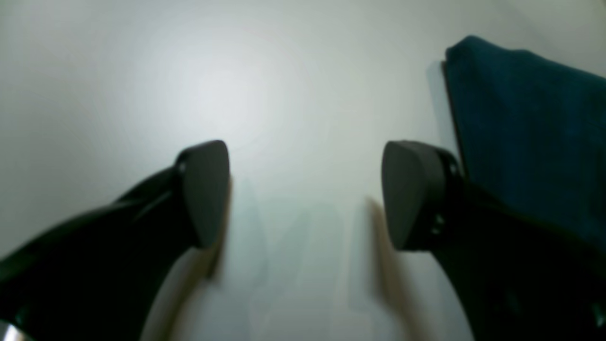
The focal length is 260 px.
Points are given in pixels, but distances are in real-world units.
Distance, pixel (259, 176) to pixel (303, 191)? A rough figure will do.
25 mm
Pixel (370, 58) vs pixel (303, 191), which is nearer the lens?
Pixel (303, 191)
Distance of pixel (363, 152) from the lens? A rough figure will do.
150 mm
